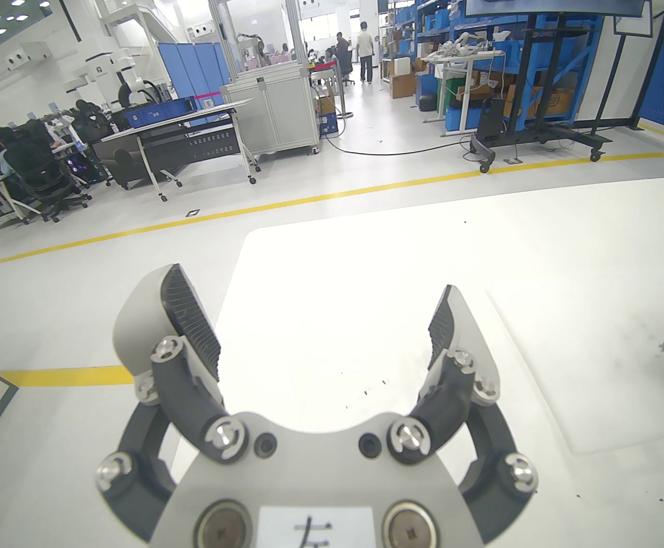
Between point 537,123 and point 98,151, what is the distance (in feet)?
13.69

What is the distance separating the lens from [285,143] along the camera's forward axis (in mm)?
2590

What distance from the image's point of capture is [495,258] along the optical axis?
1.204 ft

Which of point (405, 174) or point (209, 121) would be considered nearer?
point (405, 174)

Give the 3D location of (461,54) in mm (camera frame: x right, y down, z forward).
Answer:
(1180, -1866, 1963)

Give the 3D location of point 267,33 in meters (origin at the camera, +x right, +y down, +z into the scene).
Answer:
(-0.505, -2.229, 2.167)

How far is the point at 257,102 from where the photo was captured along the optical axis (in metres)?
2.31

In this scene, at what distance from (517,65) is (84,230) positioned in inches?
160.78

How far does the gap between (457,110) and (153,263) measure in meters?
2.95

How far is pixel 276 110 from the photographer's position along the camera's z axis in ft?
7.79

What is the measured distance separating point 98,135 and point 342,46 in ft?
15.25

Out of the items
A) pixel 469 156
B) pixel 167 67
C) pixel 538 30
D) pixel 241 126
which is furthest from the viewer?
pixel 167 67

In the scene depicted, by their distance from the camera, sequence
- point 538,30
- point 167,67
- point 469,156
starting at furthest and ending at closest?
point 167,67
point 469,156
point 538,30

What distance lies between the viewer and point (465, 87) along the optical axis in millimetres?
2080

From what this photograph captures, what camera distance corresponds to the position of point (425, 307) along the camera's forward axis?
33.1cm

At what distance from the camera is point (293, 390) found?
0.29 meters

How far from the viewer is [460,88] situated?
2252 millimetres

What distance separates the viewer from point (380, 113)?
3239mm

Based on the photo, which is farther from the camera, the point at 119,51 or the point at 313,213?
the point at 119,51

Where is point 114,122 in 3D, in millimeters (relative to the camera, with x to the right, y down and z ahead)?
(-2241, -1641, 2499)

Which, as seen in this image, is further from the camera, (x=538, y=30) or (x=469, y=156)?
(x=469, y=156)

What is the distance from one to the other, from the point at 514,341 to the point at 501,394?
2.69 inches

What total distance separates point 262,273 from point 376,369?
0.24 m
